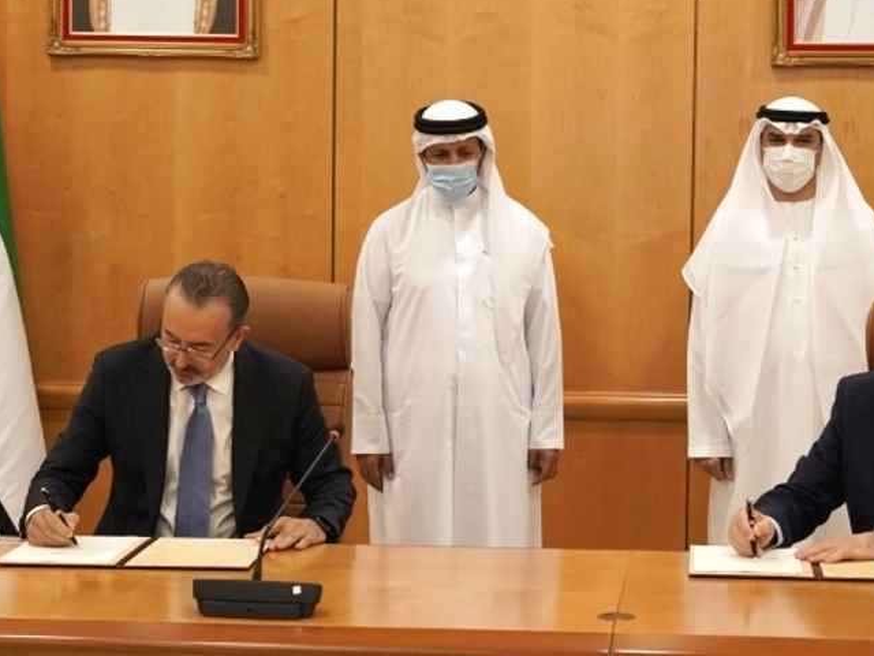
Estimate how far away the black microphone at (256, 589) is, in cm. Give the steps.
Edges: (341, 430), (193, 594)
True size across the line of sight ≈ 34.0 cm
Size in the image = √((341 - 193)² + (594 - 430)²) = 221 px
Focal length ≈ 1750 px
Depth = focal length × true size / size in the image = 1750 × 34.0 / 221 = 269.2 cm
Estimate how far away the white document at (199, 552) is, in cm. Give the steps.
Edges: (135, 554), (257, 555)
True size across the line of sight ≈ 21.9 cm
Size in the image = √((257 - 135)² + (555 - 554)²) = 122 px
Depth = focal length × true size / size in the image = 1750 × 21.9 / 122 = 314.1 cm
